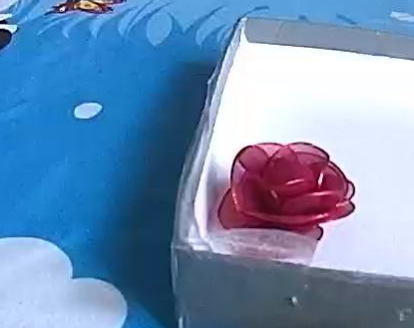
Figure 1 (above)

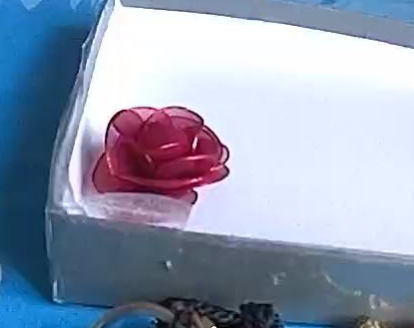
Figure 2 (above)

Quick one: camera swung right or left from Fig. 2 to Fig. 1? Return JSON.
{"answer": "left"}
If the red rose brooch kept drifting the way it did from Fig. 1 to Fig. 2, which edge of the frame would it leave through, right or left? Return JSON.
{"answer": "left"}
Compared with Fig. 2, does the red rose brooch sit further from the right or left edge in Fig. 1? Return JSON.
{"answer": "left"}
